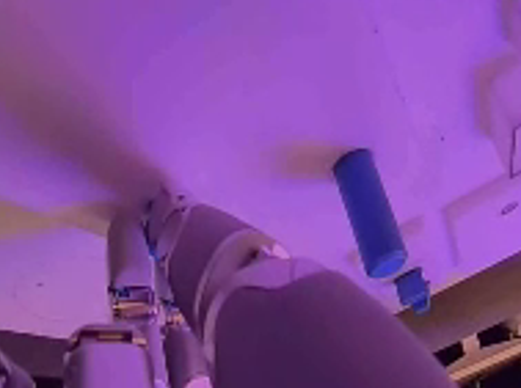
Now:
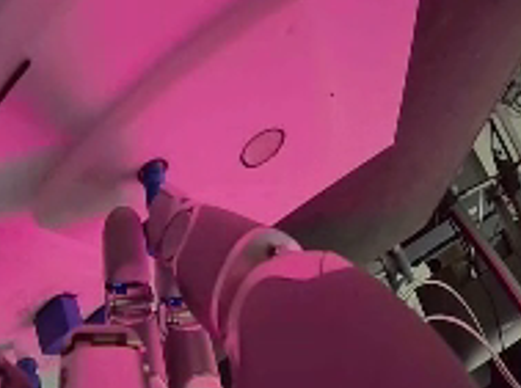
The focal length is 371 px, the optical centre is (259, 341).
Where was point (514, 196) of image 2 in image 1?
out of view
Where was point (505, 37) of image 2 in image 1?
out of view
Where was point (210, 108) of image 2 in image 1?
out of view
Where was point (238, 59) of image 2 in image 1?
out of view
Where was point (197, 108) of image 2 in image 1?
out of view
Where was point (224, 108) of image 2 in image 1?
out of view
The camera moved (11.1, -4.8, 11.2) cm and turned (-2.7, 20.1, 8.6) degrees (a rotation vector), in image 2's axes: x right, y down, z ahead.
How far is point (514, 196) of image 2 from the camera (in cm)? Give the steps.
Match in image 1: out of view, so can't triangulate
Depth by eye: about 60.1 cm
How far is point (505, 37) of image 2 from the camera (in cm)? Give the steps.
Match in image 1: out of view, so can't triangulate
Depth by eye: about 17.4 cm
